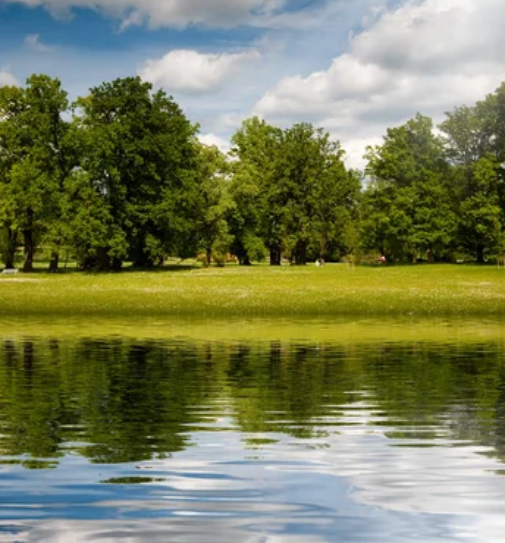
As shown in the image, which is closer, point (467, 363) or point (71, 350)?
point (467, 363)

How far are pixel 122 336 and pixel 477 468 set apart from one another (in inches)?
929

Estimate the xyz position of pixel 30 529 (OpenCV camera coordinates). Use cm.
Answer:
(-179, 206, 650)

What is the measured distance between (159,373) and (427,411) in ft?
25.2

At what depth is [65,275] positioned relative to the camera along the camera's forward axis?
226ft

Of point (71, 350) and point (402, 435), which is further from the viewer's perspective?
point (71, 350)

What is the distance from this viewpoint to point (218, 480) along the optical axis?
27.2ft

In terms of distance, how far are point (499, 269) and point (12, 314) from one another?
135ft

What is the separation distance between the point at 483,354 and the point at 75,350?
12.7 meters

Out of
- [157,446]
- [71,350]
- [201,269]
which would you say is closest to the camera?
[157,446]

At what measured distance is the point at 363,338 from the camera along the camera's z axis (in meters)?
30.1

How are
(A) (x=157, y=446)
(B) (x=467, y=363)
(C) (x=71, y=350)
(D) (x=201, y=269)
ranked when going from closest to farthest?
(A) (x=157, y=446) → (B) (x=467, y=363) → (C) (x=71, y=350) → (D) (x=201, y=269)

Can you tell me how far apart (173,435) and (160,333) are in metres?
21.9

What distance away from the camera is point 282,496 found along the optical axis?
761cm

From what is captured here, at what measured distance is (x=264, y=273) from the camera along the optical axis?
213ft

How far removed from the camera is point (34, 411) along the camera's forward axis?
1320 centimetres

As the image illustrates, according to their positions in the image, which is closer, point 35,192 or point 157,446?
point 157,446

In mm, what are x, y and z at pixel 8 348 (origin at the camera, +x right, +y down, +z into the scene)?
(-8004, 2506, 25955)

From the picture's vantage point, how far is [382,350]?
82.9ft

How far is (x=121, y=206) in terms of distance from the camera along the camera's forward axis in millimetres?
78221

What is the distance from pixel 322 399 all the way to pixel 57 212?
65.7 m

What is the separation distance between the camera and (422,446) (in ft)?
33.3

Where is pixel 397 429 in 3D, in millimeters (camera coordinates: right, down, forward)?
(2079, 2257, 11562)
